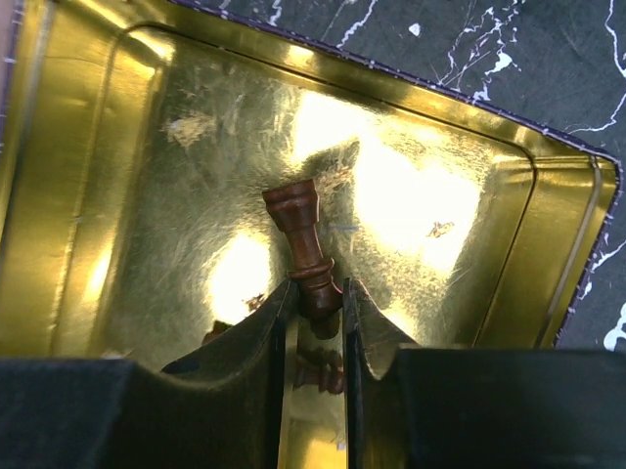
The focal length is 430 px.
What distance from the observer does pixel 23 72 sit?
4.62 inches

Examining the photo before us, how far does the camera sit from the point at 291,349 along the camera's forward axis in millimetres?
150

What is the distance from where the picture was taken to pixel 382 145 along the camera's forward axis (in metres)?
0.163

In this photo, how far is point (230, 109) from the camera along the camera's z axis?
162 millimetres

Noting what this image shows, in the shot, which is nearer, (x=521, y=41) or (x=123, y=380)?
(x=123, y=380)

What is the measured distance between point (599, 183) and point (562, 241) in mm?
22

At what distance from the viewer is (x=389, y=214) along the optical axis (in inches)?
6.60

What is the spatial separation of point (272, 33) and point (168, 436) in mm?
103

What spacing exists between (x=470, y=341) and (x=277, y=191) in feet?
0.343

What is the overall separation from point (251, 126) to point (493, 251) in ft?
0.356

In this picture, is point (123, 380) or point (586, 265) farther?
point (586, 265)

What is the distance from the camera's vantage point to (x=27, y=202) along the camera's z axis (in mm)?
134

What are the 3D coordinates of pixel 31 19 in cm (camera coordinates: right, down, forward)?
(-7.1, -5.5, 11.3)

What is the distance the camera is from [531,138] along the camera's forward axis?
132 millimetres

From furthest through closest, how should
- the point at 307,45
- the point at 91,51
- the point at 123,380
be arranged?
1. the point at 91,51
2. the point at 307,45
3. the point at 123,380

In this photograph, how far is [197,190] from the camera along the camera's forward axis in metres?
0.168

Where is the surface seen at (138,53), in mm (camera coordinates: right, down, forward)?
(-62, -65, 156)
